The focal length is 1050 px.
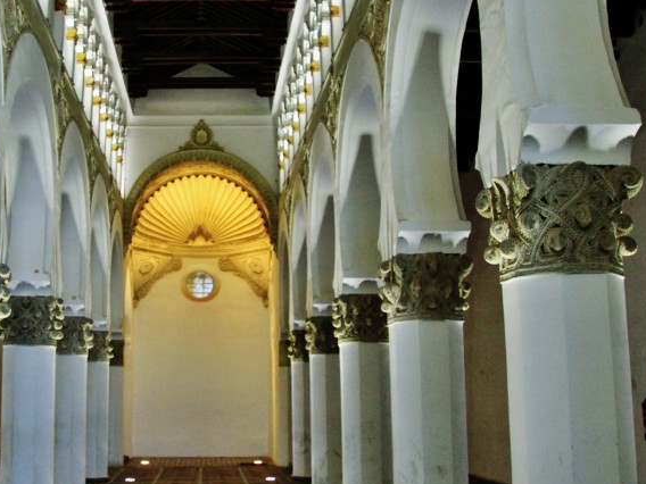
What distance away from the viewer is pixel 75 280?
13.9 metres

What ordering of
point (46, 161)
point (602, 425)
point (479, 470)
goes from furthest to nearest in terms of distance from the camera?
point (479, 470)
point (46, 161)
point (602, 425)

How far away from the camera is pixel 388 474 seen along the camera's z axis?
11.5 m

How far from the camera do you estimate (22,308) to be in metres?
10.9

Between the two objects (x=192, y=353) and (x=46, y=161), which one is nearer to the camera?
(x=46, y=161)

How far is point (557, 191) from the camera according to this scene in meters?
5.64

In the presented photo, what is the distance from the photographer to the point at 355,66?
1054 cm

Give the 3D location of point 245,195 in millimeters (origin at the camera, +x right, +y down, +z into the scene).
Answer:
(-1734, -1025, 23235)

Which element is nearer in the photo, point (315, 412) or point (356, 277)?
point (356, 277)

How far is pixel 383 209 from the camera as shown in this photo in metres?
8.79

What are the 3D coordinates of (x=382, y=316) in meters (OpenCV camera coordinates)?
(0.63, 0.79, 11.28)

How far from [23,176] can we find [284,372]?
413 inches

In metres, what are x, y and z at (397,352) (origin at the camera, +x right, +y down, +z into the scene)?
(0.59, 0.89, 8.52)

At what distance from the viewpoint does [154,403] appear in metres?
23.8

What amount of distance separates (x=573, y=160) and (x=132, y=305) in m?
18.6

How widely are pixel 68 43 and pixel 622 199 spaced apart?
8.84 metres

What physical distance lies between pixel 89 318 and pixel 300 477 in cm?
513

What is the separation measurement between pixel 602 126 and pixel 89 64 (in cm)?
1053

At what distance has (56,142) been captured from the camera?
440 inches

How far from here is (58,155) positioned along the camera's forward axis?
11550 mm

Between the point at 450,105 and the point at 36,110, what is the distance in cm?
459

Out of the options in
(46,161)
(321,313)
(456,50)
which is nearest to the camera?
(456,50)

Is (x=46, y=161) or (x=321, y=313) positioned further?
(x=321, y=313)
